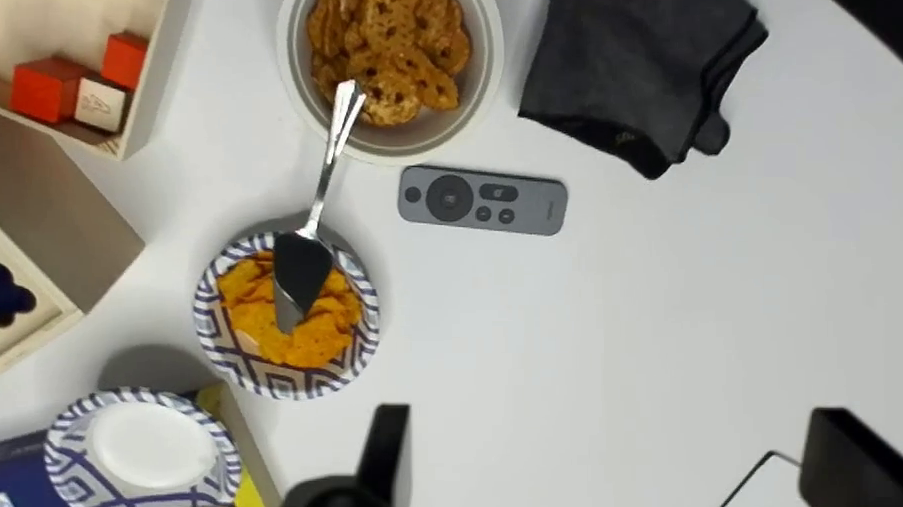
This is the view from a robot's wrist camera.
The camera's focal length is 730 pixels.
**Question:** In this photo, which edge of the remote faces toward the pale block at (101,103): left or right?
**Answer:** left

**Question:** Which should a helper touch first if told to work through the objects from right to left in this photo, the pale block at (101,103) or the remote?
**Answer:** the remote

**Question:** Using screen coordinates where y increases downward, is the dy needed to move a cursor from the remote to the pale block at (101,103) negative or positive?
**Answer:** negative

